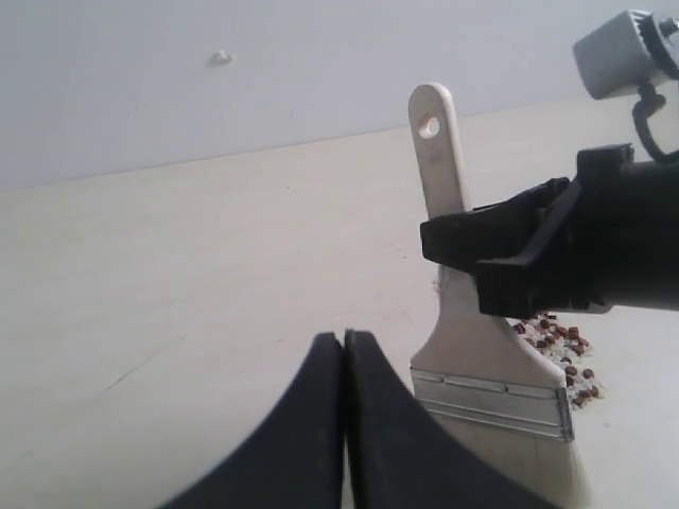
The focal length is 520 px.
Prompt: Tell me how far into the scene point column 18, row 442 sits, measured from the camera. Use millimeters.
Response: Point column 18, row 442 sits about 324 mm away.

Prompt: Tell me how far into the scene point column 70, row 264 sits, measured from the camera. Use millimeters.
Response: Point column 70, row 264 sits about 495 mm away.

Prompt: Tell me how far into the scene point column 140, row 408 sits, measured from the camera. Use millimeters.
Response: Point column 140, row 408 sits about 345 mm away.

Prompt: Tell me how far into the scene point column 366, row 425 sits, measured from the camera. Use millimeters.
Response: Point column 366, row 425 sits about 78 mm away.

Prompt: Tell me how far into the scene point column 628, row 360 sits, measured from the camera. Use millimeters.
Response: Point column 628, row 360 sits about 372 mm away.

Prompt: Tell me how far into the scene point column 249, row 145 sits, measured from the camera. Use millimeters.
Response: Point column 249, row 145 sits about 731 mm away.

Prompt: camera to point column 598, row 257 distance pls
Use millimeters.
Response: Somewhere near 180 mm.

